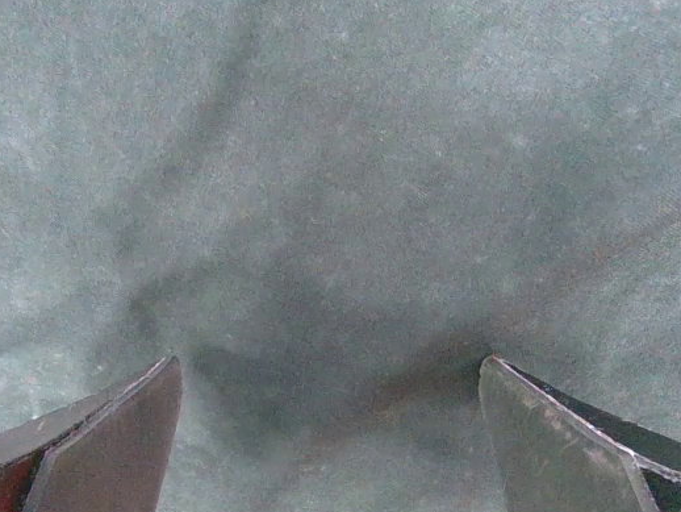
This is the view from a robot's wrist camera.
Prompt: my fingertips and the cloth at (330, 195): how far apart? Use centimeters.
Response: That's about 5 cm.

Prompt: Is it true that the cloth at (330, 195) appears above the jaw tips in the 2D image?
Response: Yes.

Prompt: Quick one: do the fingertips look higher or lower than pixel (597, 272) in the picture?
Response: The fingertips are lower in the picture.

